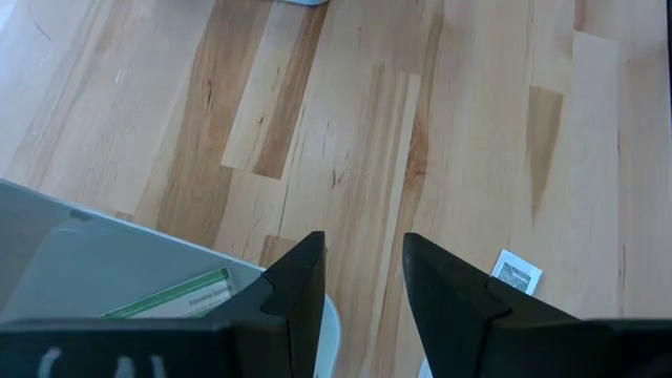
### The square sachet located at [515, 275] is on the left or the right of the end effector?
1) left
2) right
2

### i need the depth for the square sachet located at [515, 275]
1) 62.6 cm
2) 39.1 cm
3) 15.3 cm
4) 24.4 cm
4

### How far am I from the green-white strip located at [167, 297], measured at the fingertips?
1) 9.7 cm
2) 16.3 cm
2

### how much up/down does the arm need to go, in the tool frame, to face the square sachet located at [515, 275] straight on
1) up: 8.5 cm
2) down: 8.5 cm
2

